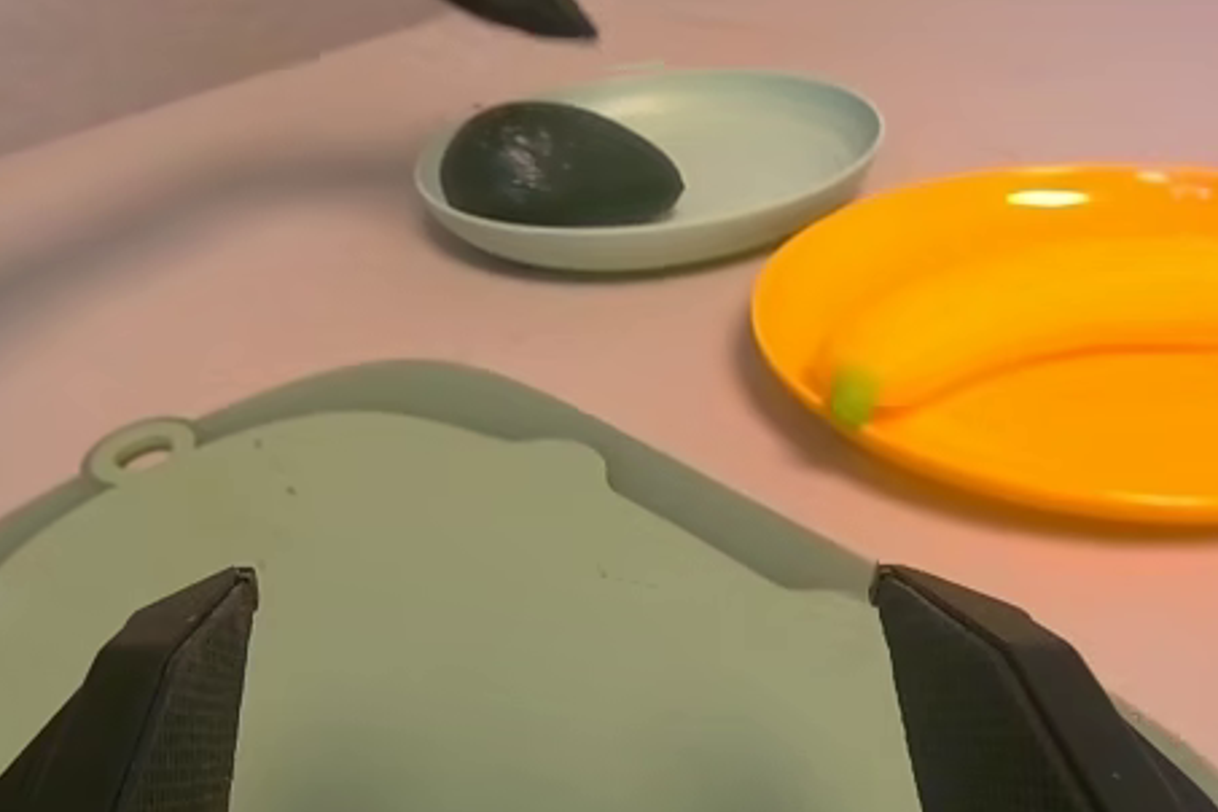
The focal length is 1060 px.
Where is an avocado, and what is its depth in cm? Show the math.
Position in the image: (525, 165)
Endpoints: (442, 165), (673, 165)
Apparent size = 673 − 442 = 231 px
Actual size ≈ 9.8 cm
Depth = focal length × actual size ÷ apparent size = 1060 × 9.8 ÷ 231 = 45.0 cm
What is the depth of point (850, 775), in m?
0.214
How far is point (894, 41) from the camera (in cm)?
57.8
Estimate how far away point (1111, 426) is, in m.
0.282
